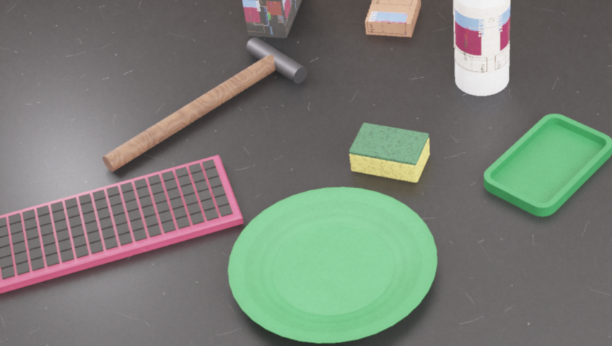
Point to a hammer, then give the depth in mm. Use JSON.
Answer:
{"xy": [209, 101], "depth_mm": 1663}

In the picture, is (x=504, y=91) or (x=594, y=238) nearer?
(x=594, y=238)

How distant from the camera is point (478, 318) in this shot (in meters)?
1.352

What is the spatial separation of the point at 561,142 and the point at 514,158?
0.225 feet

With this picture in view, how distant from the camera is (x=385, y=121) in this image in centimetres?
162.4

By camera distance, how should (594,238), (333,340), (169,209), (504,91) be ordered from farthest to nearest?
(504,91) > (169,209) > (594,238) > (333,340)

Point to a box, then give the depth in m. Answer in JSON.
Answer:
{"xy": [392, 17], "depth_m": 1.756}

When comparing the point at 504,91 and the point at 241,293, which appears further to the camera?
the point at 504,91

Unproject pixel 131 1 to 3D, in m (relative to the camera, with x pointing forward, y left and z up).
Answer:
(1.907, 0.286, 0.281)

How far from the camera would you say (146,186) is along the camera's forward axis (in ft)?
5.102

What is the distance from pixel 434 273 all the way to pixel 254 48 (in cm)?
52.5

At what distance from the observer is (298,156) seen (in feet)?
5.218

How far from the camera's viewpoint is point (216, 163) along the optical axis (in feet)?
5.171

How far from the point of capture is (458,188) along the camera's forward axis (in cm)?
151.2

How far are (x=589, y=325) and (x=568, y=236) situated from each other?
14.0 cm

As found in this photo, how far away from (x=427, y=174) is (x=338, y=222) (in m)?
0.145

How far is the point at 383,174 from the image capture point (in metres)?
1.537

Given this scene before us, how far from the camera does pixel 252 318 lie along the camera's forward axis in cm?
136.2

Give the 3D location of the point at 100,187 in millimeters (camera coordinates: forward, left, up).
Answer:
(1586, 280, -20)
